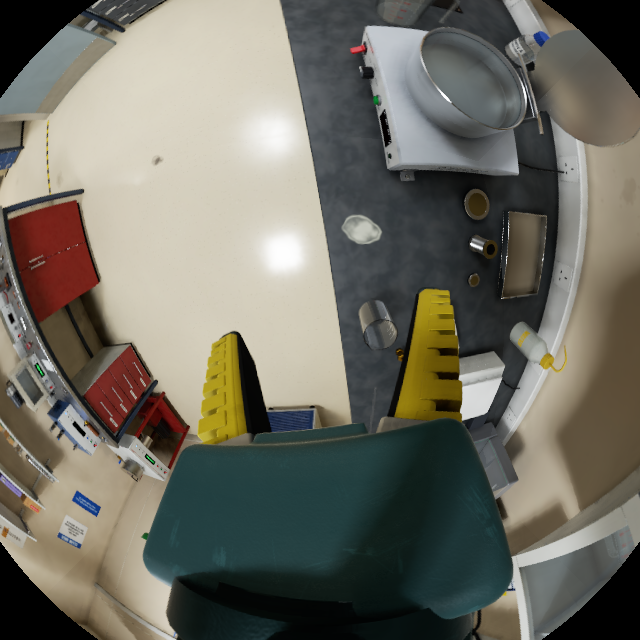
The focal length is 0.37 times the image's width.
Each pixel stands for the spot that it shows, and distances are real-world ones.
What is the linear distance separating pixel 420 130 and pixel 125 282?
209.8 centimetres

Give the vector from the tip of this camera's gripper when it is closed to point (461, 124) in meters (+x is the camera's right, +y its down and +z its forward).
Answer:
(0.200, -0.290, 0.071)

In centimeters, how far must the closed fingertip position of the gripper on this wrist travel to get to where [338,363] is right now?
159.6

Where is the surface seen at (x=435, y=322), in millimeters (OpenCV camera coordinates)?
(48, 1, 90)

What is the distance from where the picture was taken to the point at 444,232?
431 millimetres

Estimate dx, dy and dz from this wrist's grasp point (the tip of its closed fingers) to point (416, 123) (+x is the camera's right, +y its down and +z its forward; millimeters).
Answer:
(148, -319, 118)

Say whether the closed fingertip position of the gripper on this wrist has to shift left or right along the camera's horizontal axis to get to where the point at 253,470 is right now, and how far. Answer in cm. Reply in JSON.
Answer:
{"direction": "left", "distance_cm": 2.0}

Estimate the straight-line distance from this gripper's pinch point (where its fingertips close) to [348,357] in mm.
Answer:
470

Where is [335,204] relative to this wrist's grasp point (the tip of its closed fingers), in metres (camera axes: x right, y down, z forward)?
(0.025, -0.232, 0.280)

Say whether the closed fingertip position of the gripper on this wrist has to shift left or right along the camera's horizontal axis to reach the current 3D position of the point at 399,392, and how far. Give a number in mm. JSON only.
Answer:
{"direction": "right", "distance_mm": 20}

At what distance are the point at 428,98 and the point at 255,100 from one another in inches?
48.92

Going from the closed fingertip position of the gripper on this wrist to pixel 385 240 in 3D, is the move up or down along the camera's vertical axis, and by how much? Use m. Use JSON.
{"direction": "up", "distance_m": 0.169}

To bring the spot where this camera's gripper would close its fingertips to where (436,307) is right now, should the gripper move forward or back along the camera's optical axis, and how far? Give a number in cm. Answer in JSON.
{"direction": "back", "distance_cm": 4.0}

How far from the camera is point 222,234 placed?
1.270m

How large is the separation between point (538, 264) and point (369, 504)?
725 mm

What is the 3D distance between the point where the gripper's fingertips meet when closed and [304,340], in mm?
1482

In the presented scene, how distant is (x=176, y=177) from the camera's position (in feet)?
3.541

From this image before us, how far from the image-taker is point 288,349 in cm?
165.5

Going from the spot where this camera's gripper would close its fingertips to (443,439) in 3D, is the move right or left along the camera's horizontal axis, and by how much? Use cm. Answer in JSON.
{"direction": "right", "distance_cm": 2.0}

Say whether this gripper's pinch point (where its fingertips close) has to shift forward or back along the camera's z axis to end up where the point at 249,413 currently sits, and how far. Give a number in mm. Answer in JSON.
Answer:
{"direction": "back", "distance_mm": 62}
